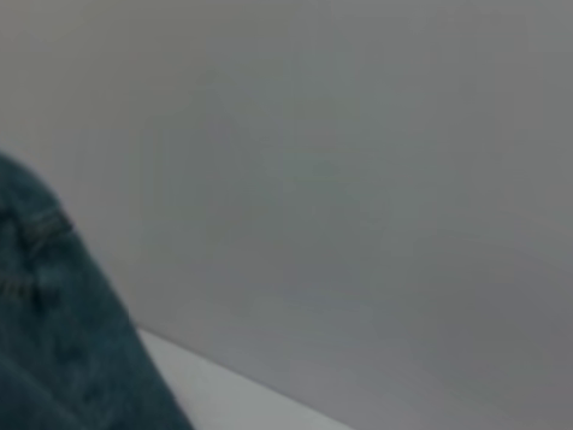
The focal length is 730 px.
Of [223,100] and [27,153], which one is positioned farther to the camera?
[27,153]

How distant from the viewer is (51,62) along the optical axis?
1.643 feet

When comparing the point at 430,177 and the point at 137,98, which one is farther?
the point at 137,98

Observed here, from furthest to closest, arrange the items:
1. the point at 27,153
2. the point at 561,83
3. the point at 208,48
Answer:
the point at 27,153, the point at 208,48, the point at 561,83

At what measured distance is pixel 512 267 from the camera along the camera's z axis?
1.085ft

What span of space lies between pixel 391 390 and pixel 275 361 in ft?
0.28

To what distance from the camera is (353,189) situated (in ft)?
1.23

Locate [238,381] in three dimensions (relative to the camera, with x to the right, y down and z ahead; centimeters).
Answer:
(-3.1, 10.7, 47.5)

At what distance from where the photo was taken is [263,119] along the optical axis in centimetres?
39.8

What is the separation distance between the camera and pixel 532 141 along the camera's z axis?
306mm

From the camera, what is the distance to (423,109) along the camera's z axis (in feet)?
1.09

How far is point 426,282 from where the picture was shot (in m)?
0.36

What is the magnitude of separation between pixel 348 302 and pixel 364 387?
0.165 ft

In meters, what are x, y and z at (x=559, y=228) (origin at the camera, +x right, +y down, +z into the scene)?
(0.116, 0.006, 0.311)

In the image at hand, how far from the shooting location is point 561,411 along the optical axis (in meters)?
0.34

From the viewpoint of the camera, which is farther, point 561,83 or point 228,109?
point 228,109

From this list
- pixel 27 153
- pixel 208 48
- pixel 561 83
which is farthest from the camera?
pixel 27 153

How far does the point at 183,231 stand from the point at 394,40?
20.3 centimetres

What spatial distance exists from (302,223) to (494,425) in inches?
5.55

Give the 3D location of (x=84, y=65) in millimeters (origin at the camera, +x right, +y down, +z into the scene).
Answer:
(-133, -98, 480)

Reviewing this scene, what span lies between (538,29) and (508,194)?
7.2cm

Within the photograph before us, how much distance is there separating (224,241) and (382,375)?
125 mm

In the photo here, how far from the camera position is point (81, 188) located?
20.71 inches
